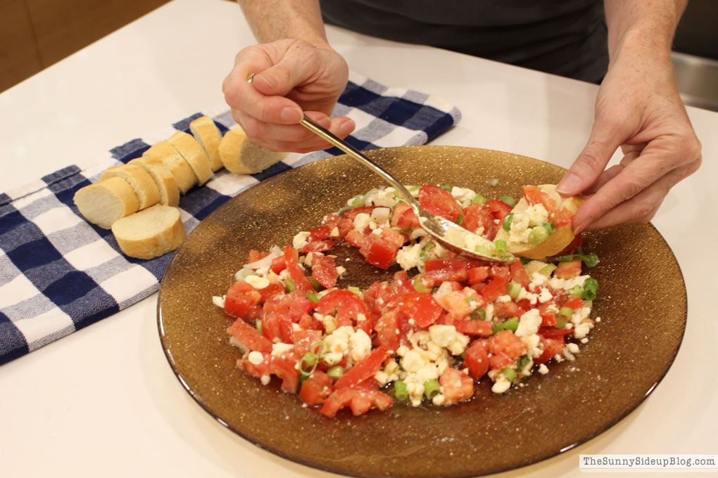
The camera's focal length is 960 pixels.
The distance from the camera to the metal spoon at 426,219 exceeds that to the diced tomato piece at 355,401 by 0.087 m.
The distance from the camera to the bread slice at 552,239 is 0.583 m.
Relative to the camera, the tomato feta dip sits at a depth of 0.563 m.
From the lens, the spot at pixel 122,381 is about 0.576 m away.
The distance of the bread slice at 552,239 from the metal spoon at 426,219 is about 0.081 m.
